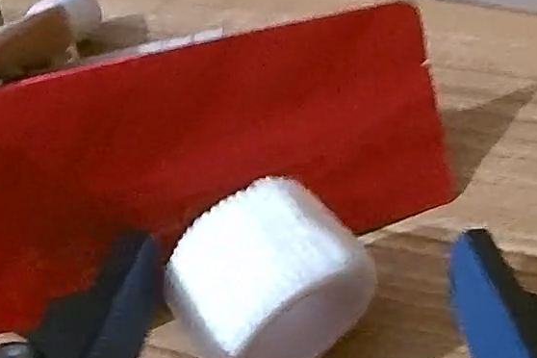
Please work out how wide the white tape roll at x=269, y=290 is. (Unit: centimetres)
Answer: 3.6
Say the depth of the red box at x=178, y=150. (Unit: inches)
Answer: 5.2
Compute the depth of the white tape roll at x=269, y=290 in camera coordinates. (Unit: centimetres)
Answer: 9.8
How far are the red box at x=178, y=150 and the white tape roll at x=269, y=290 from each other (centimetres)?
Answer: 4.5
